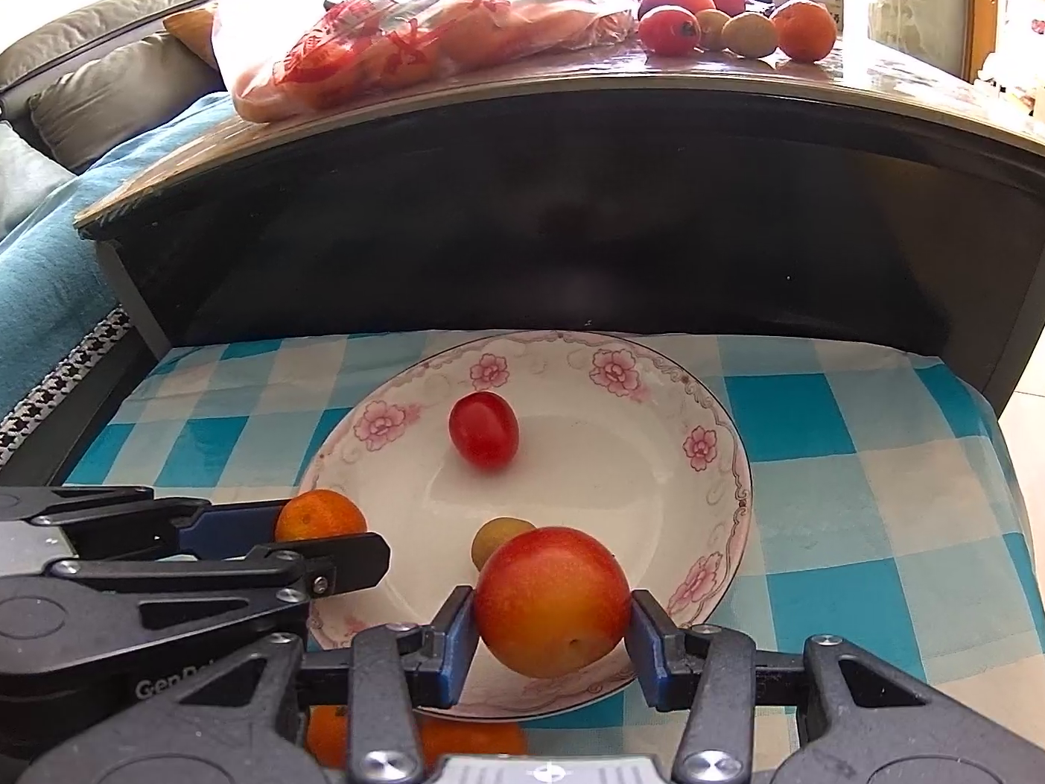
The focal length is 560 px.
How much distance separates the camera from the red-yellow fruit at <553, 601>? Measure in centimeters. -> 11.9 centimeters
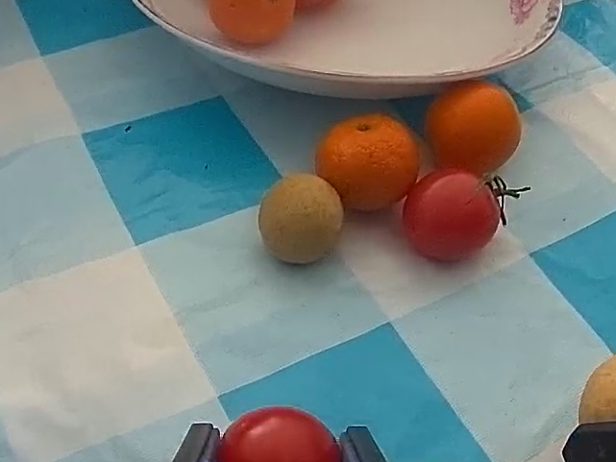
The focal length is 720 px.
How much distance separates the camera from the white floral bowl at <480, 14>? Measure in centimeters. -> 28.9 centimeters
